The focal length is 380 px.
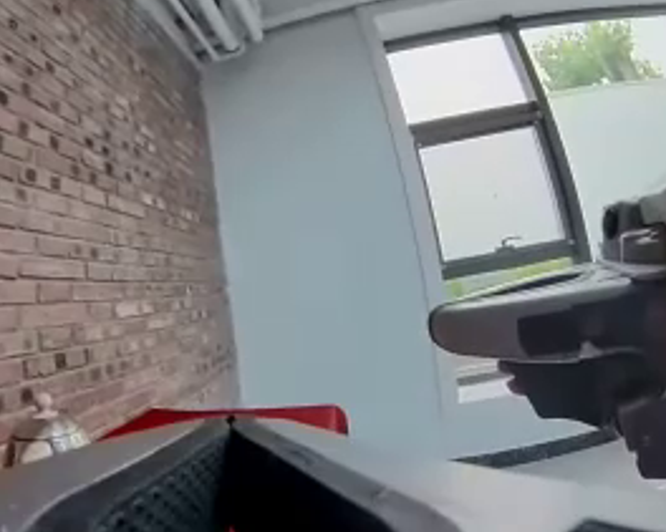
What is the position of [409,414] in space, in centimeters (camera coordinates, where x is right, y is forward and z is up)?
(41.8, 200.3, -76.9)

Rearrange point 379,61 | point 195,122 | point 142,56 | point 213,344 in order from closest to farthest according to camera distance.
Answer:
point 142,56 < point 213,344 < point 195,122 < point 379,61

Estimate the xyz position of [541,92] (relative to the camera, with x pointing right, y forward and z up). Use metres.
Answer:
(1.361, 2.271, 1.049)

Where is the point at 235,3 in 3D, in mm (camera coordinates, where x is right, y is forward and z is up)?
(-414, 1594, 1298)

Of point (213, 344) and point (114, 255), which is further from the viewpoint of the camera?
point (213, 344)

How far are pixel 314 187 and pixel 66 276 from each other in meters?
1.467

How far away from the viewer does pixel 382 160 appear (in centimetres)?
208.4

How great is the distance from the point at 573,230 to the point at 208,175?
2168 mm

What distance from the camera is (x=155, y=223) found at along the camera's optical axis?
52.72 inches

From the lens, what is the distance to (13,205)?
2.134 feet

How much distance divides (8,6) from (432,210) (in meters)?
2.208

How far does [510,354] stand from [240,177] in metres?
2.071

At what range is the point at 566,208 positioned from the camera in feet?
7.411

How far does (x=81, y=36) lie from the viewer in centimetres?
94.0

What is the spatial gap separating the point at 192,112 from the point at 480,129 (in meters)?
1.730

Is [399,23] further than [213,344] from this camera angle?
Yes

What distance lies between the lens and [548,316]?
0.175 metres

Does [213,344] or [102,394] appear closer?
[102,394]

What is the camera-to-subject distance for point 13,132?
2.151ft

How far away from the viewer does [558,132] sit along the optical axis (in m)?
2.244

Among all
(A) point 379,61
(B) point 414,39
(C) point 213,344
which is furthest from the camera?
(B) point 414,39

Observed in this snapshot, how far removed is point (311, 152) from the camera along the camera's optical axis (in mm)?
2094

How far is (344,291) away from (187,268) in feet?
2.754
